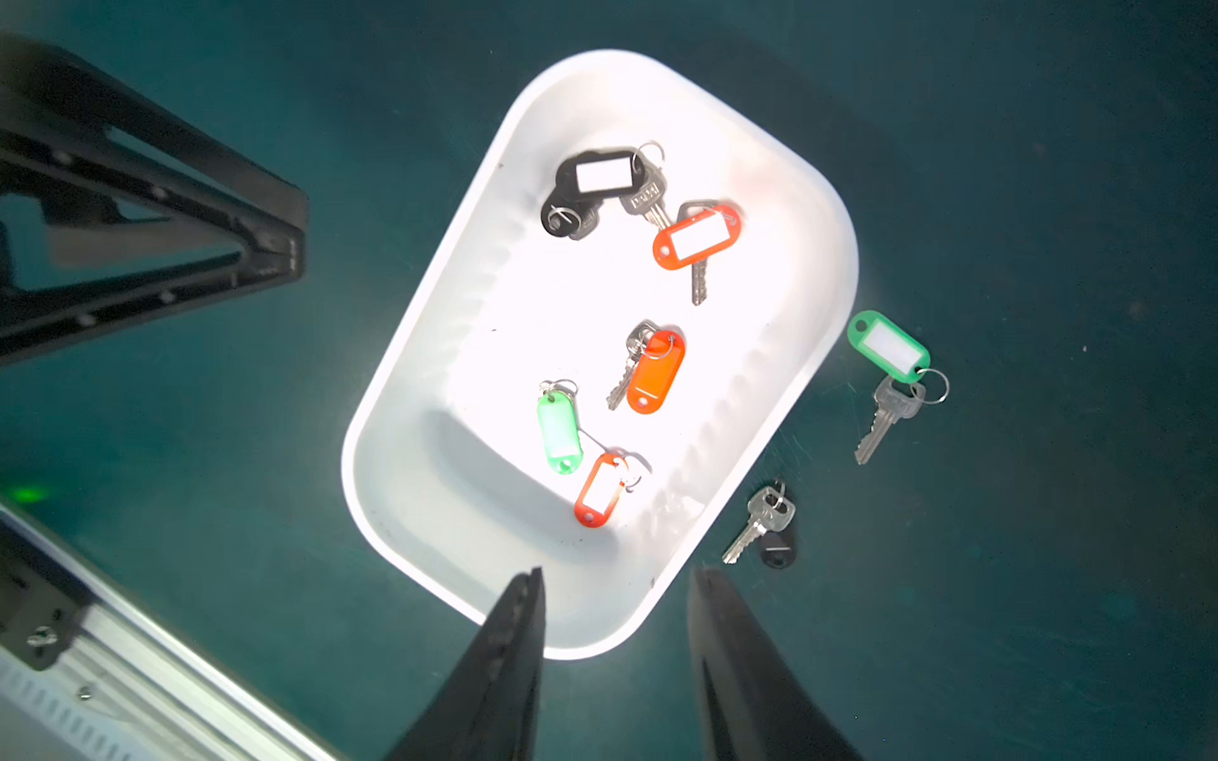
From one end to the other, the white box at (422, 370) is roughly 247mm.
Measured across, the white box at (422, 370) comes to 164mm.
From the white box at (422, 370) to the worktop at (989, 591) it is 348mm.
